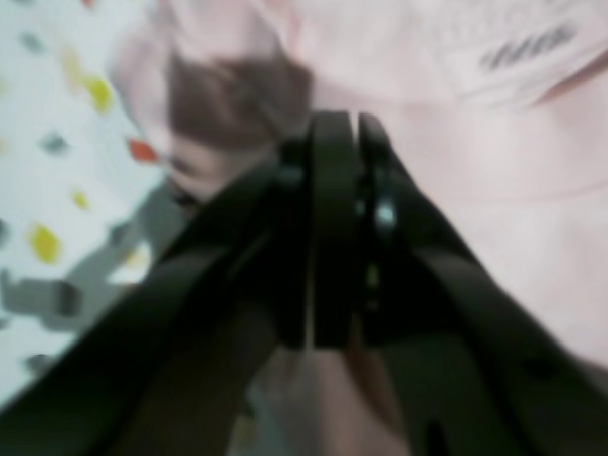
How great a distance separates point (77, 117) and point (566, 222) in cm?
15.6

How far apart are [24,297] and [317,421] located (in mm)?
106

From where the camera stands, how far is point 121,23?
177 millimetres

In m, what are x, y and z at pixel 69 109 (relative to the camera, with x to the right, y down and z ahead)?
(-0.077, -0.040, 0.183)

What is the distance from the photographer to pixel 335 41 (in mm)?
166

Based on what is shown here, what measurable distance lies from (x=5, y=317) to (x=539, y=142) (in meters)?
0.181

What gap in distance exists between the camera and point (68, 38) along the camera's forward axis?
0.181 m

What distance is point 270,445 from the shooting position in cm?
17.1

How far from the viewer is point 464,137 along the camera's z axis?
155 mm

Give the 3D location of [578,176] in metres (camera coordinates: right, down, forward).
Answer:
(0.077, -0.015, 0.149)

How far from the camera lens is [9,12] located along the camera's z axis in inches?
7.29

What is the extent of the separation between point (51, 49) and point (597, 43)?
172 mm

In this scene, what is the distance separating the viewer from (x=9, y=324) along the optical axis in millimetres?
191

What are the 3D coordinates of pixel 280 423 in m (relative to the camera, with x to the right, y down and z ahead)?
(-0.007, 0.058, 0.168)

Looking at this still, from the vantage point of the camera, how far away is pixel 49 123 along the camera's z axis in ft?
0.607

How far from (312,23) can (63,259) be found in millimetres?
112

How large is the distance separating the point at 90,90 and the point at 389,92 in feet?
0.321

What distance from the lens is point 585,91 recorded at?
15.0 cm
